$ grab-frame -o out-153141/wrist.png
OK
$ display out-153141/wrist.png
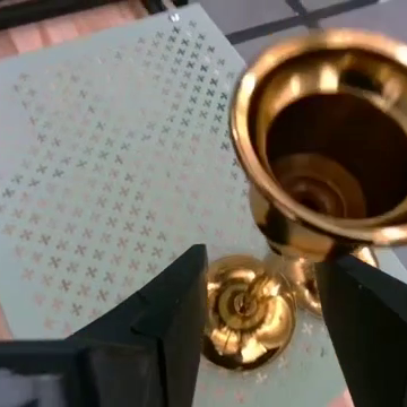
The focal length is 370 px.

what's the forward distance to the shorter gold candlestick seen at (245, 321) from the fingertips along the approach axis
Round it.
Estimated 8 cm.
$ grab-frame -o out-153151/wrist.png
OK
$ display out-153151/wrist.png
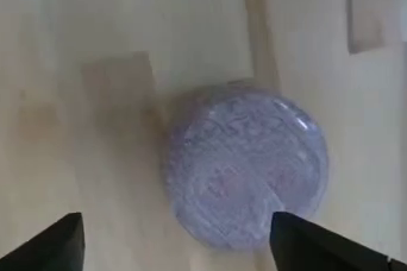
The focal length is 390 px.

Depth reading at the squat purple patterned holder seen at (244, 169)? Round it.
Roughly 14 cm from the viewpoint.
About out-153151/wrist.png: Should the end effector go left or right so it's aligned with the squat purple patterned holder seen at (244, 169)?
Hmm, right.
